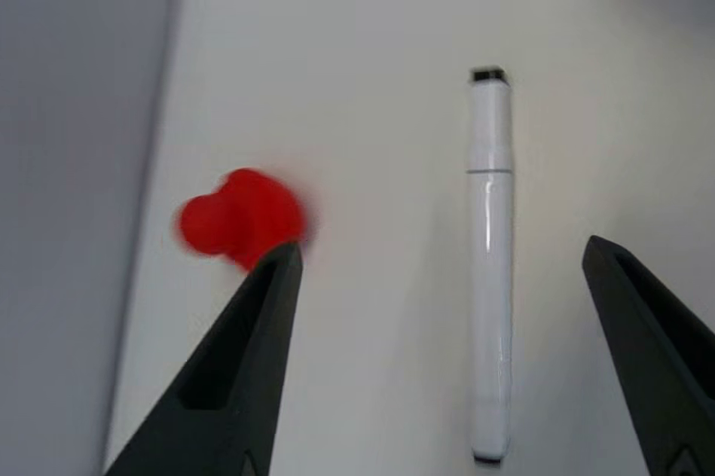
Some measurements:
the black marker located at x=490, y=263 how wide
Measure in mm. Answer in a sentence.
The true width of the black marker located at x=490, y=263 is 17 mm.
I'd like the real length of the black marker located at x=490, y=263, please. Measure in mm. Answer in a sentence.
Taking its longest dimension, the black marker located at x=490, y=263 measures about 168 mm.
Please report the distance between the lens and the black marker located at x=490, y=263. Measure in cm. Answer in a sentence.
In this image, the depth of the black marker located at x=490, y=263 is roughly 20.4 cm.
